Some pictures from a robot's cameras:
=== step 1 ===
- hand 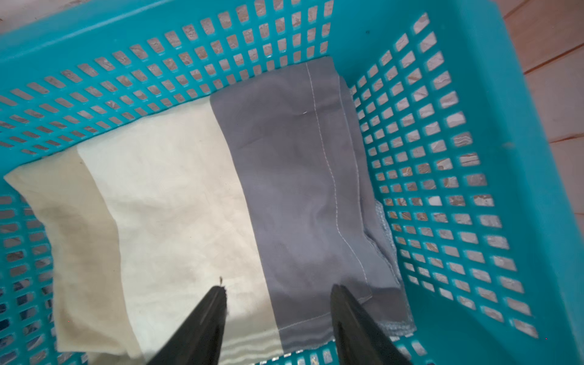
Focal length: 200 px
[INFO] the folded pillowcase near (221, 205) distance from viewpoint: 165 millimetres
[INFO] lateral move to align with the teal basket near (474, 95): right by 90 millimetres
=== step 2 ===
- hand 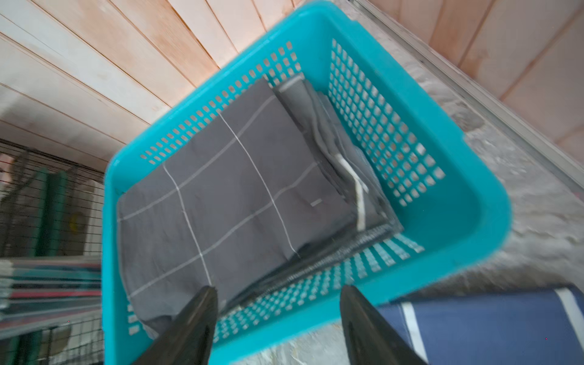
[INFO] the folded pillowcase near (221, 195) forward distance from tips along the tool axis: 146 millimetres
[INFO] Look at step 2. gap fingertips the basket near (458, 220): 128 millimetres
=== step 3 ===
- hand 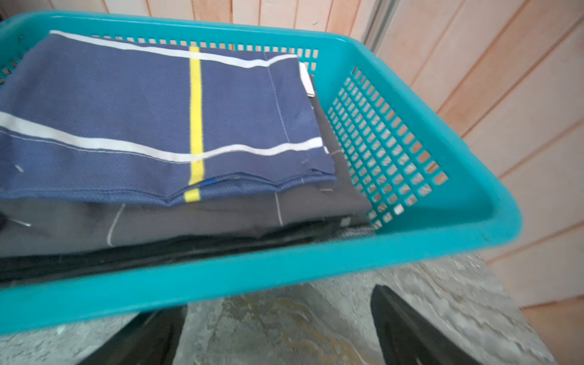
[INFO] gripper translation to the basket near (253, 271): left by 13 millimetres, then up by 21 millimetres, then back by 5 millimetres
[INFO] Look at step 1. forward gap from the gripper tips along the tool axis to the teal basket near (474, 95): 42 millimetres
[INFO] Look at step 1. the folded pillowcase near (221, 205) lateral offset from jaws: left by 51 millimetres
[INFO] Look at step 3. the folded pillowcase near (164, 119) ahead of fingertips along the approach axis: 100 millimetres
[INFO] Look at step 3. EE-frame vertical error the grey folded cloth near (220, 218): up by 6 millimetres
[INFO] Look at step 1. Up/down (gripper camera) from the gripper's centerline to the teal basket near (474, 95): up
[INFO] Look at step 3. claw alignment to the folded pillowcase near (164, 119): left by 95 millimetres, then up by 56 millimetres
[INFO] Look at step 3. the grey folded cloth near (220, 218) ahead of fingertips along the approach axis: 49 millimetres
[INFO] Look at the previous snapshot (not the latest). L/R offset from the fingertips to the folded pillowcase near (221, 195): left by 75 millimetres
